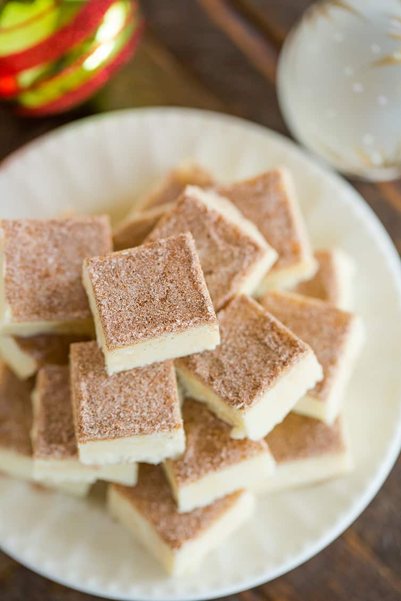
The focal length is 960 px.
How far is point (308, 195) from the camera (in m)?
0.269
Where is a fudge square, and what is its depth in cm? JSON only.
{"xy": [174, 525], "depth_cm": 23.2}
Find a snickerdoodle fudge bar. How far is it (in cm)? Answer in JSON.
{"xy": [250, 370], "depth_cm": 21.5}
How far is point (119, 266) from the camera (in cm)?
20.7
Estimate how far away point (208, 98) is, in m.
0.298
